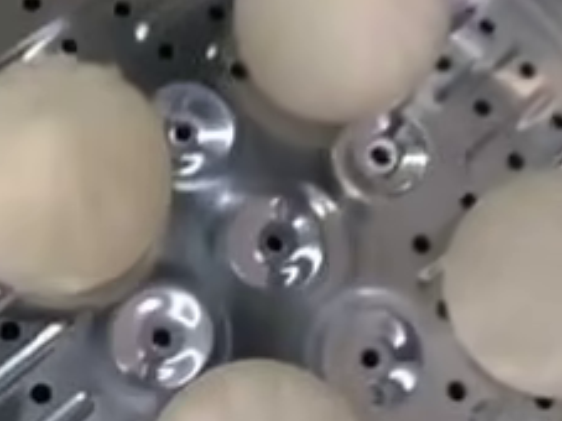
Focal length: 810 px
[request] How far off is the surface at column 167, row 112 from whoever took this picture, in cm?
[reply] 29.3 centimeters
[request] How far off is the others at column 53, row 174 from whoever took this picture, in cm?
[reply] 24.3 centimeters
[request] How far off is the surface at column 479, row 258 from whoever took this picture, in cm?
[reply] 26.9 centimeters
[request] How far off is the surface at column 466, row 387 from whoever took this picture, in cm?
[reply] 28.2 centimeters
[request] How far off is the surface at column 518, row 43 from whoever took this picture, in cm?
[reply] 31.2 centimeters
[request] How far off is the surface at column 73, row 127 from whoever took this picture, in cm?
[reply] 24.7 centimeters
